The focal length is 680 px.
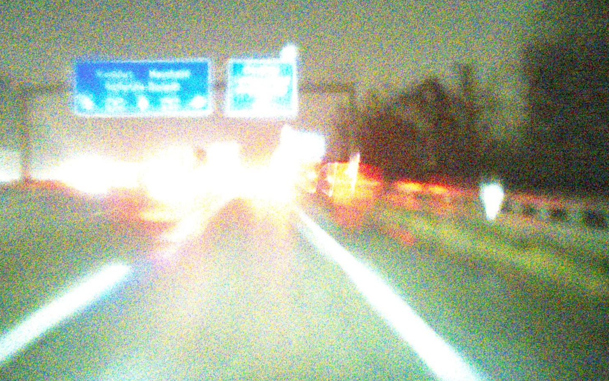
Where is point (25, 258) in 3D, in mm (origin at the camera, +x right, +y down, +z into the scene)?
(-4856, 1125, 11652)

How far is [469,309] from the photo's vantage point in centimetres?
791

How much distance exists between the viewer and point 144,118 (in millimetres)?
45440

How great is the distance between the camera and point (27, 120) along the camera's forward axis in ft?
144

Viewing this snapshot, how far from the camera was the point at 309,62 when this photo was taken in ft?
151

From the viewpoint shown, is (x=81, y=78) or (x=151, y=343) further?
(x=81, y=78)

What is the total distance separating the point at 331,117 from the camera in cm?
4612

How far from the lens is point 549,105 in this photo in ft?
64.4

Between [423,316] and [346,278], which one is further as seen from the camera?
[346,278]

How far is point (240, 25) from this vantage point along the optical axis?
4523cm

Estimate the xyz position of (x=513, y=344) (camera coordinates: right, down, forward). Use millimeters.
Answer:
(1909, 1337, 6313)

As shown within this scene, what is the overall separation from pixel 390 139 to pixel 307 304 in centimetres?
3504

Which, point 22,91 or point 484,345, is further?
point 22,91

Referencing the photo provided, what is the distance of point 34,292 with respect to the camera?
862 centimetres

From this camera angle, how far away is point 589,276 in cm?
946

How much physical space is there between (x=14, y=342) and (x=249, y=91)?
1592 inches

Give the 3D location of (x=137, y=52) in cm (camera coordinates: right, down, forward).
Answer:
(-1125, -885, 4512)

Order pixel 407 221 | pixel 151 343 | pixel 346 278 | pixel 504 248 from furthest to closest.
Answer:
pixel 407 221, pixel 504 248, pixel 346 278, pixel 151 343

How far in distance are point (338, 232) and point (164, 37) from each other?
3137 centimetres

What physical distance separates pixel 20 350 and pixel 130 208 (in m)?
40.7

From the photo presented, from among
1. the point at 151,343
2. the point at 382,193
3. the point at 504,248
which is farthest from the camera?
the point at 382,193

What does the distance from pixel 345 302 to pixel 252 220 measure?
38.2 meters

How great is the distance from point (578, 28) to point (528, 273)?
30.6 feet
